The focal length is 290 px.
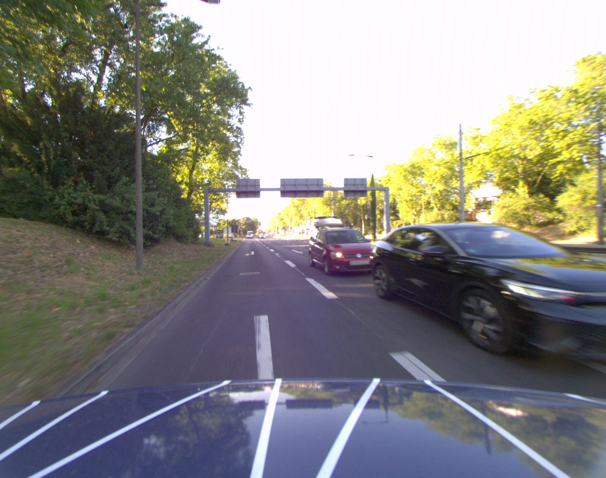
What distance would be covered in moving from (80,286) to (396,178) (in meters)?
71.3

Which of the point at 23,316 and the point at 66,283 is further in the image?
the point at 66,283

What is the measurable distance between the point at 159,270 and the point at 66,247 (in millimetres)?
3098

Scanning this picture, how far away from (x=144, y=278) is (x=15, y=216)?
5.61m

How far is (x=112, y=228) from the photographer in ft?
41.7

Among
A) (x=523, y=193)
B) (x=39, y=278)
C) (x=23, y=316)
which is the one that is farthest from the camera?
(x=523, y=193)

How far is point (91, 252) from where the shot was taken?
9.75 meters

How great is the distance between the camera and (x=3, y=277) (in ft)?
19.0

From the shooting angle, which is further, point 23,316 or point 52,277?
point 52,277

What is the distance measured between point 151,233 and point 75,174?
419cm

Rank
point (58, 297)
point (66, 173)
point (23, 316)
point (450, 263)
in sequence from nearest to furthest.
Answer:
point (450, 263) < point (23, 316) < point (58, 297) < point (66, 173)

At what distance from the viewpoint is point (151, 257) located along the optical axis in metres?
13.4

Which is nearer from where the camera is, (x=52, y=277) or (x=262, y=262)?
(x=52, y=277)

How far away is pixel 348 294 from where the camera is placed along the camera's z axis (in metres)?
8.19

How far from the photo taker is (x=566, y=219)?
3839cm

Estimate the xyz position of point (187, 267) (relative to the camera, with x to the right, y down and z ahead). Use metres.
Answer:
(-4.99, 1.20, 12.05)

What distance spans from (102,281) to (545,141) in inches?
1990

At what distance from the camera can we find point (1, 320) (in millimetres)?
4482

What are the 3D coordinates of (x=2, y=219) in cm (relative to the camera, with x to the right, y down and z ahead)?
(-1081, -68, 952)

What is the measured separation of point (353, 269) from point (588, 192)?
38634 mm

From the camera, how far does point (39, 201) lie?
32.6 feet

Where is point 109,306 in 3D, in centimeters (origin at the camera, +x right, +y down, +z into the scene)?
(-413, 142, 583)

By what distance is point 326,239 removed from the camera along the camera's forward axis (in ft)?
35.5
